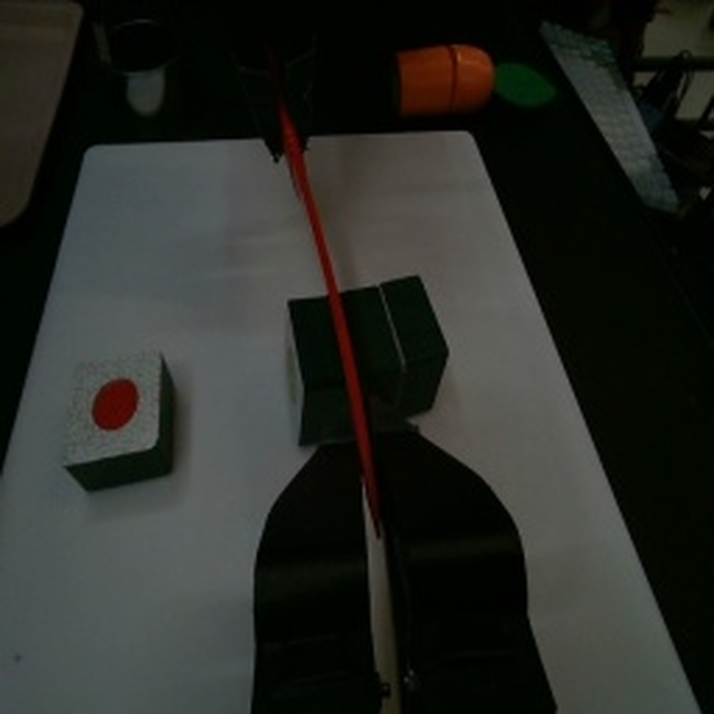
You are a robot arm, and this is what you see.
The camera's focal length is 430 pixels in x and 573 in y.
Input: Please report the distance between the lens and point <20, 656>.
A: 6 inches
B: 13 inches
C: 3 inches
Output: A
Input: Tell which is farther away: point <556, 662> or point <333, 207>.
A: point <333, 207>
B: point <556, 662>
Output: A
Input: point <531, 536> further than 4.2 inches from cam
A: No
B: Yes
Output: B
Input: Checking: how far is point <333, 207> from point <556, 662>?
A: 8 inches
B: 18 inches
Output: A
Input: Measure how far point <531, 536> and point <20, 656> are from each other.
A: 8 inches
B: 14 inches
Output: A
